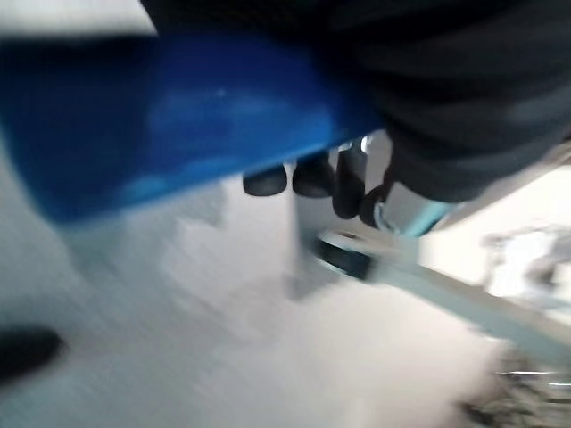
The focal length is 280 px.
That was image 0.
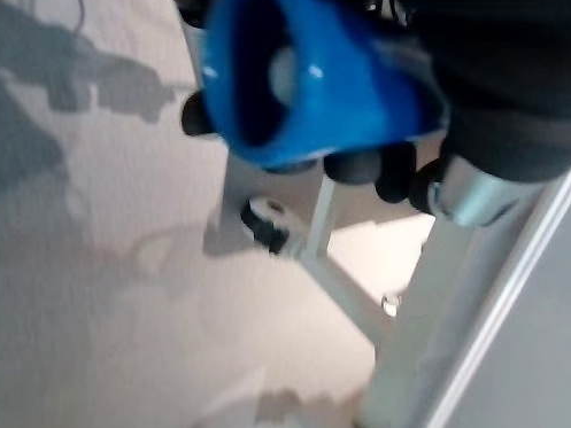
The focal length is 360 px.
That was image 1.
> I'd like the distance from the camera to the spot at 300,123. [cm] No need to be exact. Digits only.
7
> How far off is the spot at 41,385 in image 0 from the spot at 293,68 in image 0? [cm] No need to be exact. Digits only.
44
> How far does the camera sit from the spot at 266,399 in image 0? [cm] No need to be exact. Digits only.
51
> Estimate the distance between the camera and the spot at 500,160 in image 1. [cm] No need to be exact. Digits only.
7
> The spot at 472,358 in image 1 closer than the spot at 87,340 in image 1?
Yes.
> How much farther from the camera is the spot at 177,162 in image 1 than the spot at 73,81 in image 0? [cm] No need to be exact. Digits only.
50
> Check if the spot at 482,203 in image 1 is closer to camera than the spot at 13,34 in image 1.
Yes.
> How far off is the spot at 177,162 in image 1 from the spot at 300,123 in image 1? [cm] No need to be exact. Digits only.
52
